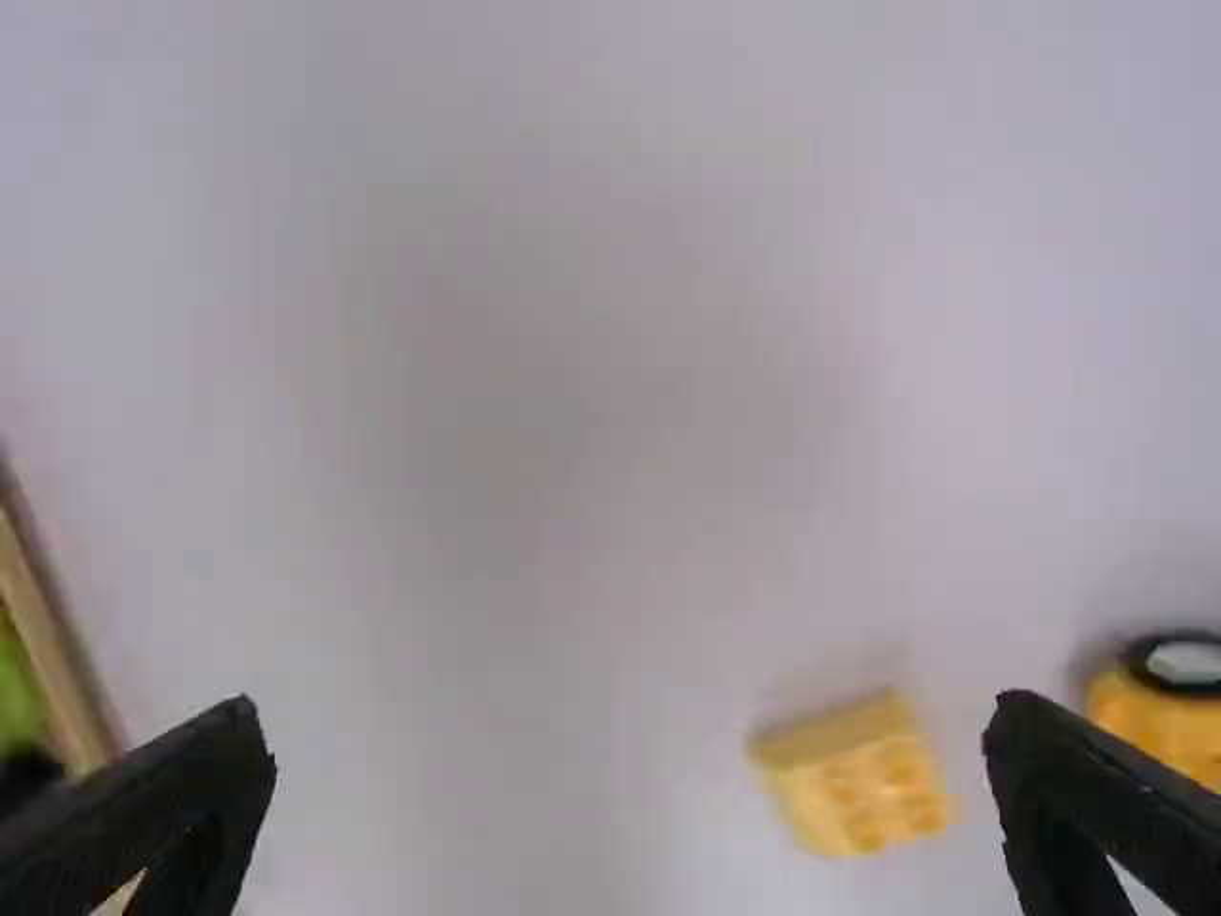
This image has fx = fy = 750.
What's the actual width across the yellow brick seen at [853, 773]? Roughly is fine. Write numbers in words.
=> five centimetres
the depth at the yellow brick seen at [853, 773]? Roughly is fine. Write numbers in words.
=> twenty centimetres
